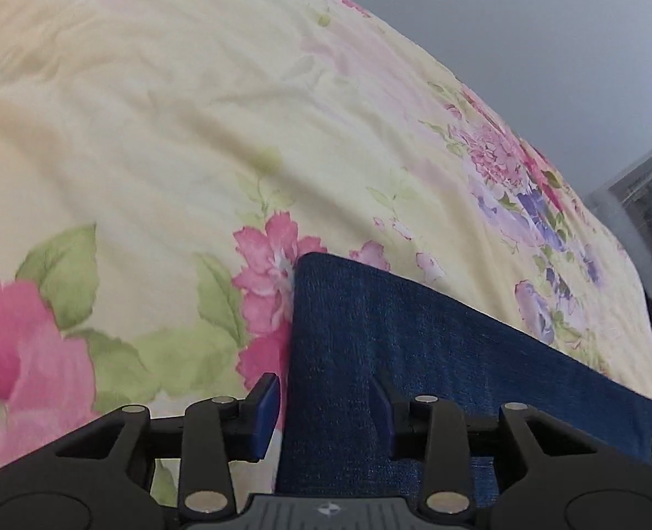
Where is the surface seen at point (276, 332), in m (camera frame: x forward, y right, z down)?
(0.203, -0.025, 0.034)

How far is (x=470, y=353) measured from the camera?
268 millimetres

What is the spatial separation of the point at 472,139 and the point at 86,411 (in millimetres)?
538

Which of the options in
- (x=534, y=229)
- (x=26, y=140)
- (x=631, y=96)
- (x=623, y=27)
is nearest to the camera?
(x=26, y=140)

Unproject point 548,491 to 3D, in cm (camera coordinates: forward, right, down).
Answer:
(5.6, 3.9, 3.9)

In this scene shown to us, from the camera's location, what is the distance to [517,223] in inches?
17.86

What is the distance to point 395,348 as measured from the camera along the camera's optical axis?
0.765 feet

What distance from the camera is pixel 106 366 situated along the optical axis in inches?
5.76

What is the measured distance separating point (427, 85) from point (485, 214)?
0.239 meters

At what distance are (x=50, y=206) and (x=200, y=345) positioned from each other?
9.7 cm

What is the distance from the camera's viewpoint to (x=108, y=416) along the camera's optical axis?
8.6 centimetres

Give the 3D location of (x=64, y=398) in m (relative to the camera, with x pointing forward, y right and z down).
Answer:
(0.128, -0.101, 0.050)

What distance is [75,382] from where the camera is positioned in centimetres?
13.4

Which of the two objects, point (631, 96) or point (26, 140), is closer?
point (26, 140)

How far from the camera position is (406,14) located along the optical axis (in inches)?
58.64

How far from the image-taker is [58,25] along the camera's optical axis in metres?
0.197

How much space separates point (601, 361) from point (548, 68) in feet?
5.291

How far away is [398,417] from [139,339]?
0.116 m

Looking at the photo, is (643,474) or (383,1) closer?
(643,474)

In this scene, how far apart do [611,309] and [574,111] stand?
4.875 feet

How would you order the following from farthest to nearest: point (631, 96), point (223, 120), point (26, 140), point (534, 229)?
point (631, 96)
point (534, 229)
point (223, 120)
point (26, 140)

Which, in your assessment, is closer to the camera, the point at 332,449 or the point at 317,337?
the point at 332,449

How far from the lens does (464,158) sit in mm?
462
